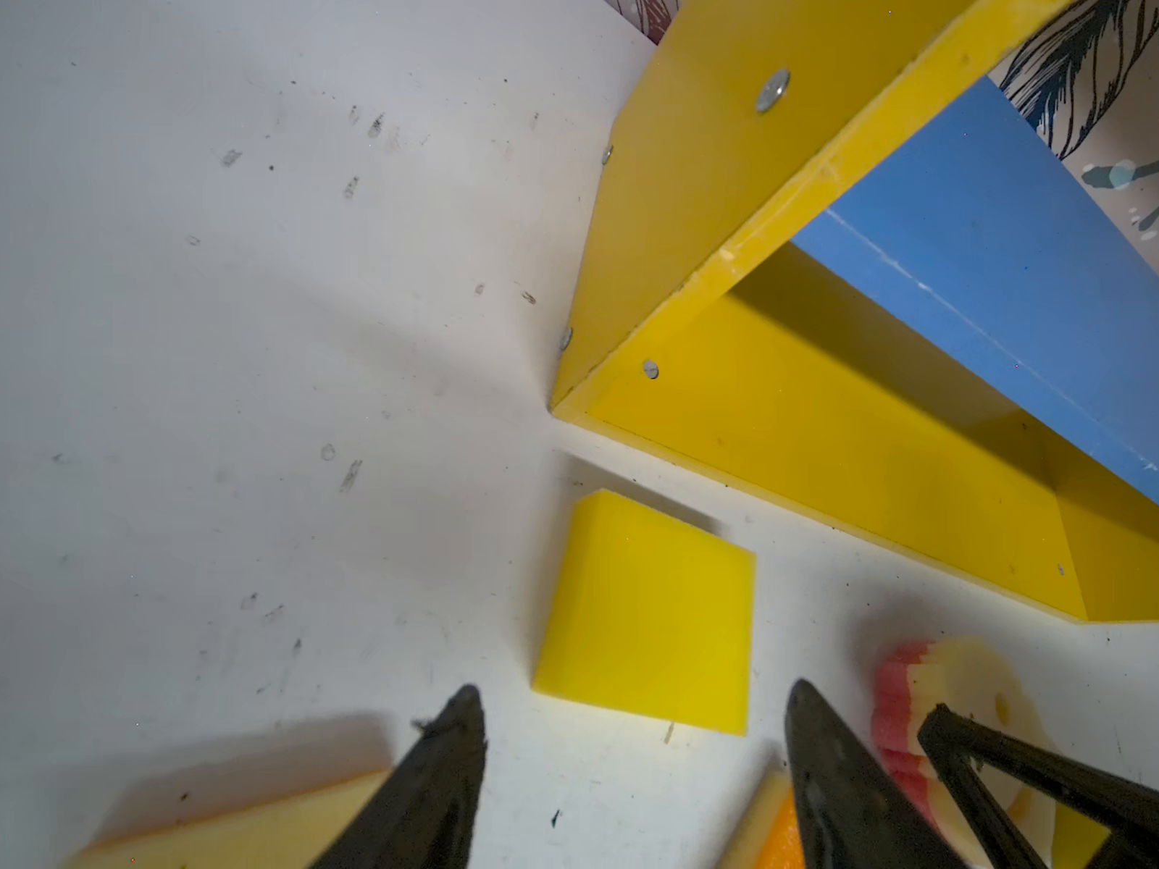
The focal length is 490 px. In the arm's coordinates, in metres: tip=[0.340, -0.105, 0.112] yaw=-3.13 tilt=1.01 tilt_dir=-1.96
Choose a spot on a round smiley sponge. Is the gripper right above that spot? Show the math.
Round smiley sponge: at (971, 678)
Where the gripper would land: (476, 687)
Gap right in the picture ≈ 0.259 m
Gap up in the picture ≈ -0.002 m
Picture right, in the arm's axes = (cos(yaw), sin(yaw)) = (cos(-3.13), sin(-3.13)) = (-1.000, -0.012)
Picture up, in the arm's axes = (-sin(yaw), cos(yaw)) = (0.012, -1.000)
Move = gap right × picture right + gap up × picture up = 0.259 × (-1.000, -0.012) + (-0.002) × (0.012, -1.000) = (-0.259, -0.001) m
New position = tip + move = (0.340, -0.105) + (-0.259, -0.001) = (0.081, -0.106) m
Length of the move = √((-0.259)² + (-0.001)²) = 0.259 m
Lined up (within 0.02 m)? 0.259 ≥ 0.02, so no
